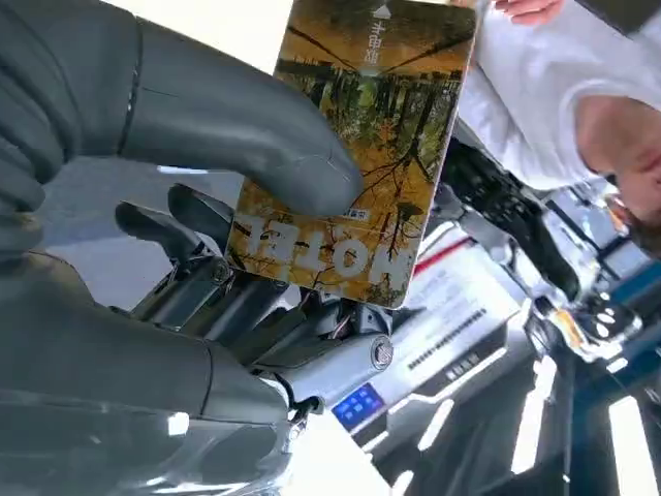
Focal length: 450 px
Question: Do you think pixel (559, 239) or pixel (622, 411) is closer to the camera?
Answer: pixel (559, 239)

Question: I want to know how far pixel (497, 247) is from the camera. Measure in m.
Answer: approx. 1.83 m

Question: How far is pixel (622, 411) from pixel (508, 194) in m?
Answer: approx. 2.19 m

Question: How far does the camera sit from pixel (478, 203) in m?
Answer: approx. 1.99 m

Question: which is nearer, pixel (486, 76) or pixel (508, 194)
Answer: pixel (486, 76)

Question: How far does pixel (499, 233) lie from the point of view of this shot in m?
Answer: approx. 1.83 m

